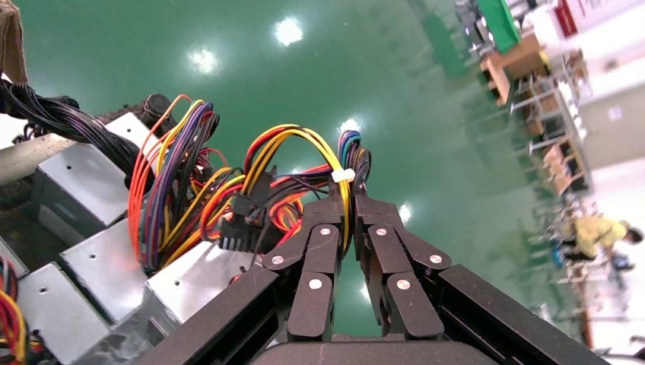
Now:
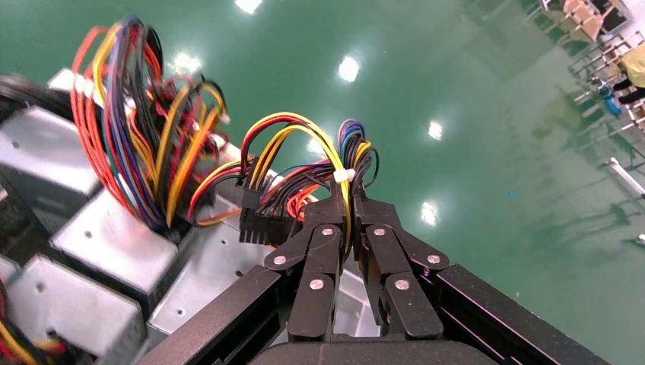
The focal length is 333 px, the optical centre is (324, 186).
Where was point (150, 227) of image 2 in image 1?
[143, 268]
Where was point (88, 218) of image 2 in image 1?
[98, 243]
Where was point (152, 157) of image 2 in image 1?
[173, 221]
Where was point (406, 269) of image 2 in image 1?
on the gripper
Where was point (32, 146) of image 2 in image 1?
[78, 170]
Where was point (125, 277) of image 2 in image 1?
[107, 303]
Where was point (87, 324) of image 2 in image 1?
[62, 334]
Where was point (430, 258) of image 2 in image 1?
on the gripper
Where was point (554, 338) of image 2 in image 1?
on the gripper
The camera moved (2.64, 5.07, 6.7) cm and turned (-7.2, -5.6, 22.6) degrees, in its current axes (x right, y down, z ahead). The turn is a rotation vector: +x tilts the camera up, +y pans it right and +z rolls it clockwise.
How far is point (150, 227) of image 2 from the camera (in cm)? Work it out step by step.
Same point in image 1: (143, 268)
Lens distortion: small
Without the rotation = (143, 268) rotated by (7.2, 5.6, -22.6) degrees = (221, 275)
Shift in x = 221 - 150 = 71 px
Pixels from centre = 221 - 324 = -103 px
Depth = (focal length · move right - pixels from centre · move ahead) / shift = (333 · 2.64 - (-103) · 6.7) / 71 = (879.12 - (-690.1)) / 71 = 1569.22 / 71 = 22.1 cm
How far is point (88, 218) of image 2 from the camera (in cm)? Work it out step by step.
Same point in image 1: (98, 243)
Lens distortion: small
Without the rotation = (98, 243) rotated by (7.2, 5.6, -22.6) degrees = (175, 269)
Shift in x = 175 - 88 = 87 px
Pixels from centre = 175 - 324 = -149 px
Depth = (focal length · move right - pixels from centre · move ahead) / shift = (333 · 2.64 - (-149) · 6.7) / 87 = (879.12 - (-998.3)) / 87 = 1877.42 / 87 = 21.6 cm
